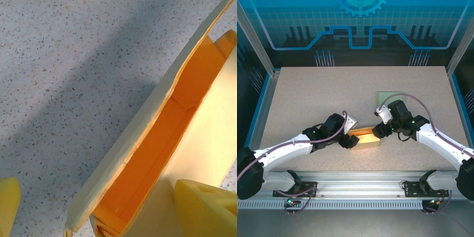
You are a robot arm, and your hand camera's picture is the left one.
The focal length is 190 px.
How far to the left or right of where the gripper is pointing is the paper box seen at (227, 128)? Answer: 0.072 m right
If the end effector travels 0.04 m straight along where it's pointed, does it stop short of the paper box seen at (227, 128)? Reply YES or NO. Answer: NO
